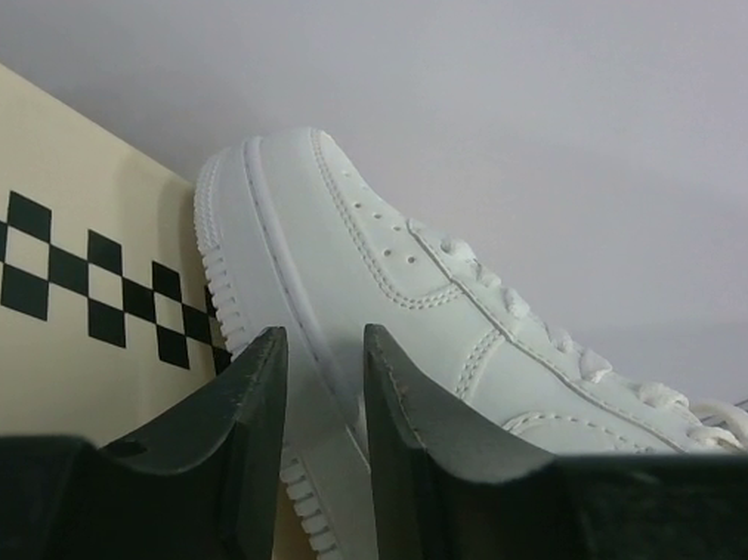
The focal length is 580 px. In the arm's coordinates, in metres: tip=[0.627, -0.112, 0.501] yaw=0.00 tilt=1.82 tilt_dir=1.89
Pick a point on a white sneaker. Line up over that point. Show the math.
White sneaker: pixel (309, 256)
Spot straight below the gripper: (200, 423)
Gap right in the image: about -0.010 m, ignoring height (the point only appears right of the landing spot because of the viewpoint)
Gap up in the image: about 0.028 m
Image right, in the arm's axes = (cos(yaw), sin(yaw)) = (cos(0.00), sin(0.00)) = (1.000, 0.000)
Image up, in the arm's axes = (-sin(yaw), cos(yaw)) = (0.000, 1.000)
Move = gap right * image right + gap up * image up = -0.010 * (1.000, 0.000) + 0.028 * (0.000, 1.000) = (-0.010, 0.028) m
Target = tip + move = (0.627, -0.112) + (-0.010, 0.028) = (0.617, -0.084) m
Distance to move = sqrt((-0.010)^2 + 0.028^2) = 0.030 m
Lined up already (within 0.02 m)? 0.030 >= 0.02, so no
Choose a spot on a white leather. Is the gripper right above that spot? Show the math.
White leather: pixel (373, 268)
Spot straight below the gripper: (200, 423)
Gap right in the image: about 0.002 m
Gap up in the image: about 0.023 m
Image right, in the arm's axes = (cos(yaw), sin(yaw)) = (cos(0.00), sin(0.00)) = (1.000, 0.000)
Image up, in the arm's axes = (-sin(yaw), cos(yaw)) = (0.000, 1.000)
Move = gap right * image right + gap up * image up = 0.002 * (1.000, 0.000) + 0.023 * (0.000, 1.000) = (0.002, 0.023) m
Target = tip + move = (0.627, -0.112) + (0.002, 0.023) = (0.629, -0.089) m
Distance to move = sqrt(0.002^2 + 0.023^2) = 0.023 m
Lined up (within 0.02 m)? 0.023 >= 0.02, so no
